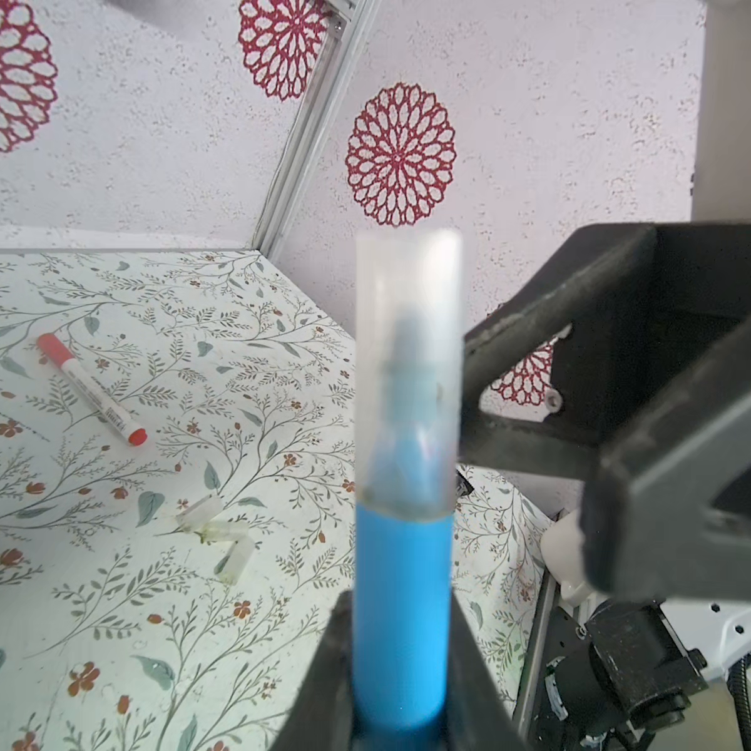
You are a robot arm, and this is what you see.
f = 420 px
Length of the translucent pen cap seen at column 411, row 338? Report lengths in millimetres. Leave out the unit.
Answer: 37
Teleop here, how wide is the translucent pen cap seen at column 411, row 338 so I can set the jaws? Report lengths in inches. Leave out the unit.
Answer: 0.6
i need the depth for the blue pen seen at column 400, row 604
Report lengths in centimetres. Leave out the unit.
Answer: 6.2
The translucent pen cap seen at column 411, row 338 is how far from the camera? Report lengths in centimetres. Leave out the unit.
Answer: 5.6
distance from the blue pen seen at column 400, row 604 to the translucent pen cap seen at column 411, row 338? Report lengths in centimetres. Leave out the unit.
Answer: 3.7
